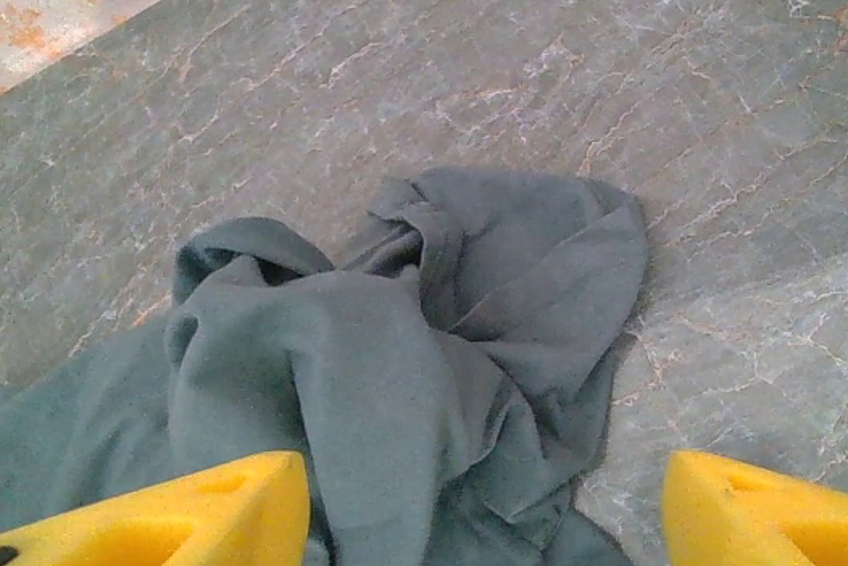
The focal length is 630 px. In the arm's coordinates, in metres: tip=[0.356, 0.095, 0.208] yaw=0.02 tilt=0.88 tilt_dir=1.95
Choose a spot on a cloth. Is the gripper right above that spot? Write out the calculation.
Cloth: at (434, 373)
Going straight down, the gripper lands at: (668, 476)
Error right in the picture ≈ -0.064 m
Error up in the picture ≈ 0.034 m
Picture right, in the arm's axes = (cos(yaw), sin(yaw)) = (cos(0.02), sin(0.02)) = (1.000, 0.020)
Picture up, in the arm's axes = (-sin(yaw), cos(yaw)) = (-0.020, 1.000)
Move = error right · picture right + error up · picture up = -0.064 · (1.000, 0.020) + 0.034 · (-0.020, 1.000) = (-0.065, 0.033) m
Goal = tip + move = (0.356, 0.095) + (-0.065, 0.033) = (0.291, 0.128) m
Distance to move = √((-0.065)² + 0.033²) = 0.073 m
Lined up (within 0.02 m)? 0.073 ≥ 0.02, so no
